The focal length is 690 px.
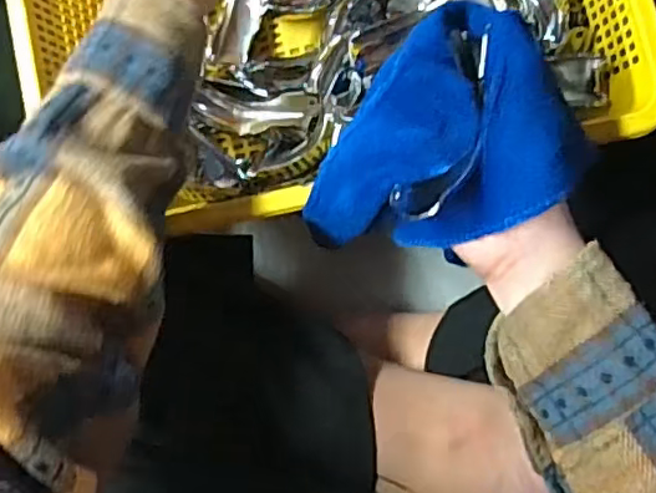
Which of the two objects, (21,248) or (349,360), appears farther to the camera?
(349,360)

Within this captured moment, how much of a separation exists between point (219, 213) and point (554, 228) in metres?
0.197

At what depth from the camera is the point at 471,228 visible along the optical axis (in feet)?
1.178

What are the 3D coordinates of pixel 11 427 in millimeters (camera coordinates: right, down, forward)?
(-129, 72, 287)

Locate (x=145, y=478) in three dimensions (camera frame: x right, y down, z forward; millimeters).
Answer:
(-119, 146, 464)

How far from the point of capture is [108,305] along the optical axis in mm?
341

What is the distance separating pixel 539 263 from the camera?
349mm

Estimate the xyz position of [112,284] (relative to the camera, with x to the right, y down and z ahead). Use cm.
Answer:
(-10.6, 1.7, 33.9)

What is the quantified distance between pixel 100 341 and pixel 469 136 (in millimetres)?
207

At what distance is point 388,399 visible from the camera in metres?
0.448

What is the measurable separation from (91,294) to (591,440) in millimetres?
248

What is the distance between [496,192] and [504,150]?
0.021 m

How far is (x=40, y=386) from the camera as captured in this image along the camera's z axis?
30.8 centimetres

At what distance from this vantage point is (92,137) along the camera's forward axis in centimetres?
34.0

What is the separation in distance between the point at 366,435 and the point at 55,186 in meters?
0.236

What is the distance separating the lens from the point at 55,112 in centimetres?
32.9

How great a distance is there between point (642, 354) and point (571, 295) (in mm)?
40

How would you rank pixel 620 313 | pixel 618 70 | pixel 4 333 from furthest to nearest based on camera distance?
1. pixel 618 70
2. pixel 620 313
3. pixel 4 333

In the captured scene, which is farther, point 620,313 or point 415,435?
point 415,435

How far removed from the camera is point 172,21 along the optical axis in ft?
1.144

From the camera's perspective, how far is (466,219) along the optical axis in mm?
362

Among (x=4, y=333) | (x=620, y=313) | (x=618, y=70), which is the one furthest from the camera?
(x=618, y=70)
